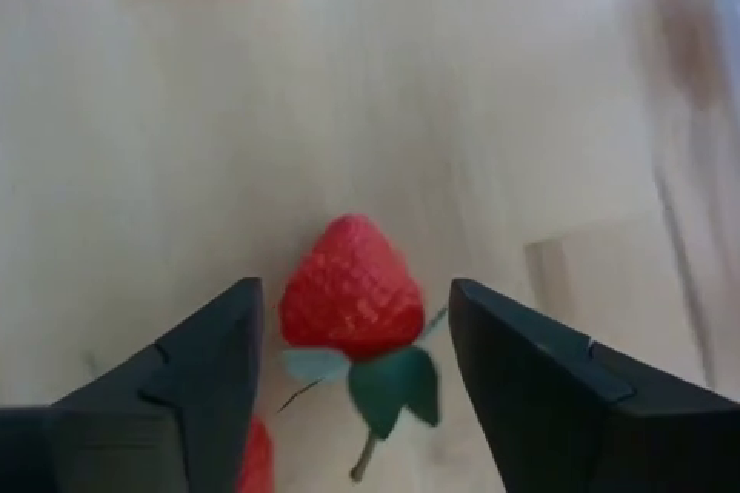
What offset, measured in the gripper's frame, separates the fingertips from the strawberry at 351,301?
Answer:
5 mm to the left, 4 mm up and 7 mm back.
